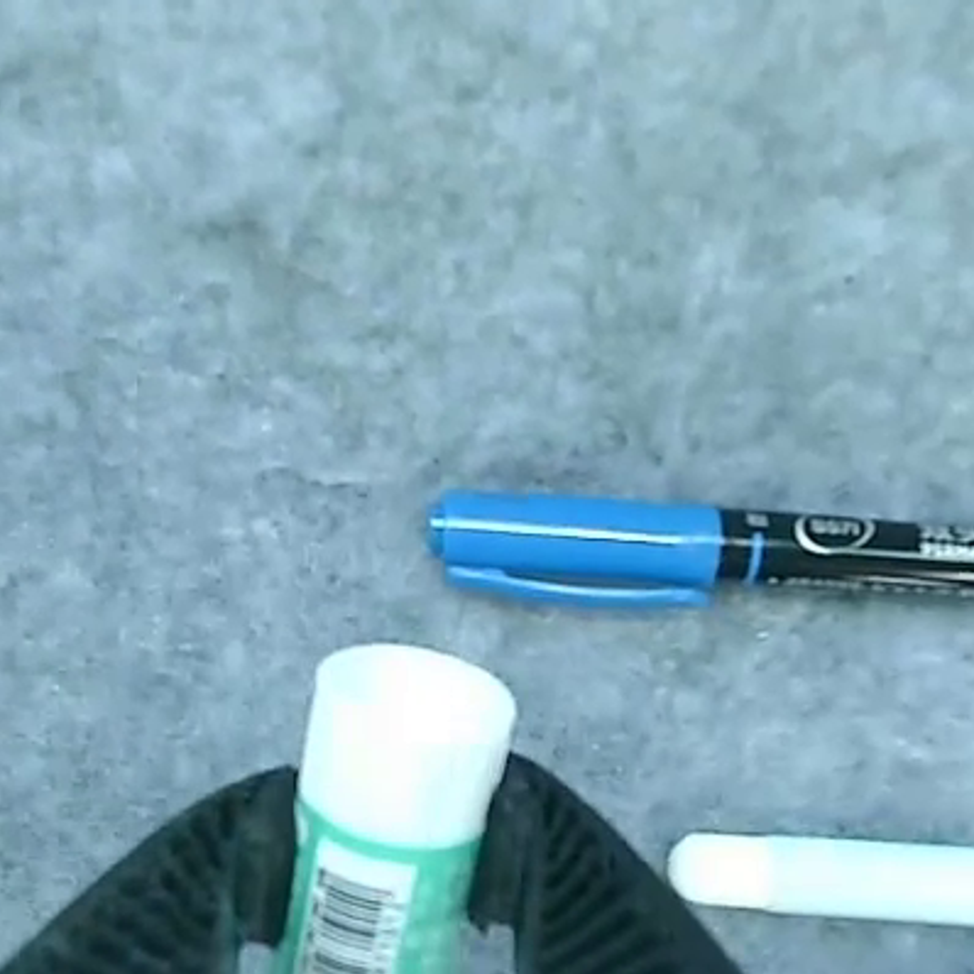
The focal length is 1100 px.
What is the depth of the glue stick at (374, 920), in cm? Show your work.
Actual size ≈ 1.9 cm
Edges: (290, 903), (458, 937)
Apparent size = √((458 − 290)² + (937 − 903)²) = 171 px
Depth = focal length × actual size ÷ apparent size = 1100 × 1.9 ÷ 171 = 12.2 cm
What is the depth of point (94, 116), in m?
0.144
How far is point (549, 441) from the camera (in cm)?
15.6
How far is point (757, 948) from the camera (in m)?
0.183
